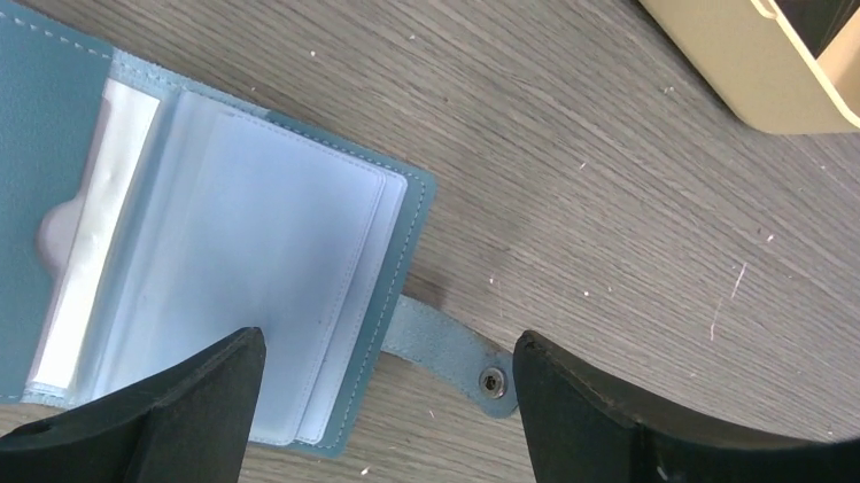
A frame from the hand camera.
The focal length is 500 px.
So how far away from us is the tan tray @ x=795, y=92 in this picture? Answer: 16.7 centimetres
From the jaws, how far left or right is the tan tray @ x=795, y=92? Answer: 14.0 centimetres to the right
